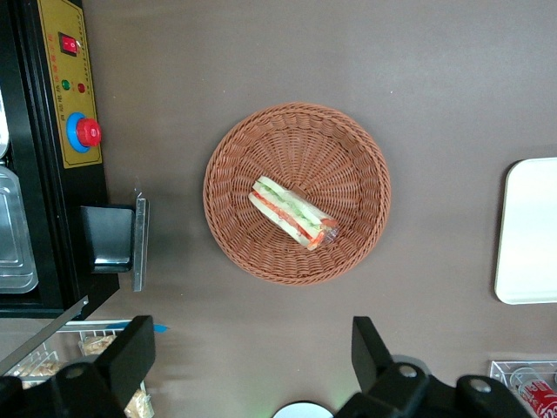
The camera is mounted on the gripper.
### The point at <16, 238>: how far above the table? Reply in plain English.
It's 129 millimetres up.

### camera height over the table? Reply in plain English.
The camera is at 574 millimetres.

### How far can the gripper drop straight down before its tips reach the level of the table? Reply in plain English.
The tips are 430 millimetres up.

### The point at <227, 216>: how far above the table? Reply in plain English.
Its height is 28 millimetres.

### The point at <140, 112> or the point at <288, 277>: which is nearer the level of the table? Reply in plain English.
The point at <140, 112> is lower.

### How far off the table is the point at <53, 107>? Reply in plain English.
It's 124 millimetres up.

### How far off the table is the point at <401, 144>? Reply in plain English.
Its height is 0 millimetres.

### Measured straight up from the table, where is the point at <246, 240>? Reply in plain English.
Its height is 23 millimetres.

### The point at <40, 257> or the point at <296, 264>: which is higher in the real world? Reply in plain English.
The point at <40, 257> is higher.

